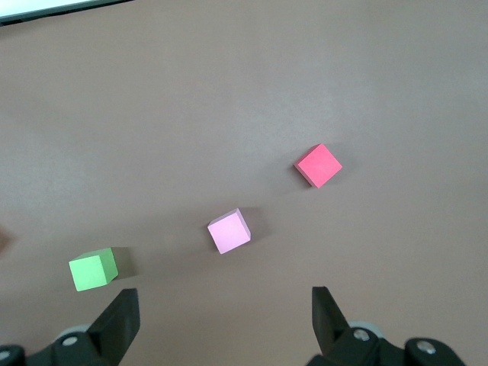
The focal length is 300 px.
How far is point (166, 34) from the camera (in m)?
0.581
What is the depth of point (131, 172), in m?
0.607
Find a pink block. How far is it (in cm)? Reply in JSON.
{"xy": [229, 230], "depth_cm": 55.5}
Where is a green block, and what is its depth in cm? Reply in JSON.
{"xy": [94, 268], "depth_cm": 55.6}
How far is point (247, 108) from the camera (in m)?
0.592
